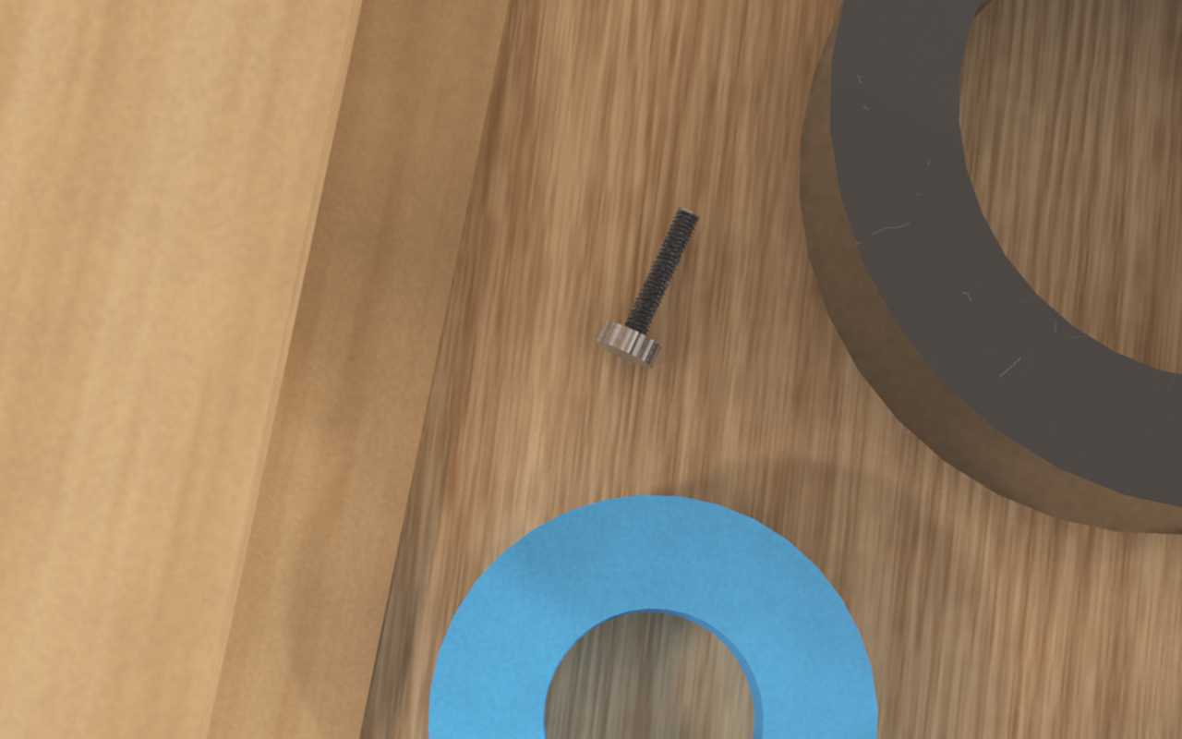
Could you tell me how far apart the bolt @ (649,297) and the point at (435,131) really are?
42 mm
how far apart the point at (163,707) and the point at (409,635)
169 mm
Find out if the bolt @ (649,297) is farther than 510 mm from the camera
No
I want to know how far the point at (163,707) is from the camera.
211 mm
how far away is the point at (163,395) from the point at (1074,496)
175 mm
